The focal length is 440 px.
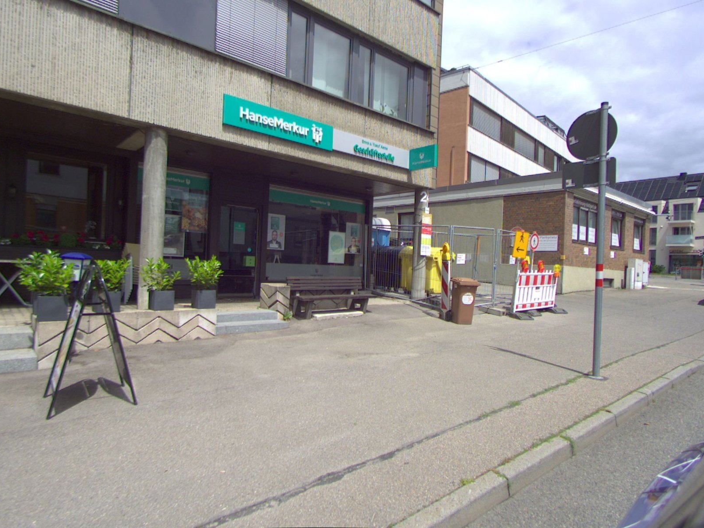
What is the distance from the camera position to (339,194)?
1231 centimetres

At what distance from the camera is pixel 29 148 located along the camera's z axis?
7.47 m

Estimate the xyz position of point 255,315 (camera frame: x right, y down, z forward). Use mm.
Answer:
(-1719, 887, 7670)

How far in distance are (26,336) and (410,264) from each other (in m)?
9.47

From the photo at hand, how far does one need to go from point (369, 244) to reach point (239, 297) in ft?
13.9

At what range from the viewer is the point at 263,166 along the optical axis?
31.7 feet

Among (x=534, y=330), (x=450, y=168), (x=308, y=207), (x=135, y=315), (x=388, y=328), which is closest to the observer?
(x=135, y=315)

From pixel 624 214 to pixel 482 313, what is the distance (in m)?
15.7

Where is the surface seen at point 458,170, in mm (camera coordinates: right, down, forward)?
(5831, -4929, 24451)

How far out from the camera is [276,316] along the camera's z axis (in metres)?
7.98

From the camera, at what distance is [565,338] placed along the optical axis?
309 inches

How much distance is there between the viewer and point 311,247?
1223 cm

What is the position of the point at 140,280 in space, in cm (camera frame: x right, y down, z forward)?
(-345, 26, 688)

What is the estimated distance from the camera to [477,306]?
37.3 ft

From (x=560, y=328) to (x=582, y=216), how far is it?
37.4 ft

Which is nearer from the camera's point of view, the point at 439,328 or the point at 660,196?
the point at 439,328

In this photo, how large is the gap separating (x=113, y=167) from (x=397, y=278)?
7888 mm

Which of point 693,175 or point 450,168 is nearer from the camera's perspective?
point 450,168

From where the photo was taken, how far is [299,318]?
817 cm

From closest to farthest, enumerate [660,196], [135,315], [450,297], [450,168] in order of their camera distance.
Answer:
[135,315] < [450,297] < [450,168] < [660,196]

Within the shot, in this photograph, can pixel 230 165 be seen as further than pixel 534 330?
Yes

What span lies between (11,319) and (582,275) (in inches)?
748

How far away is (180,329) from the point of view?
615cm
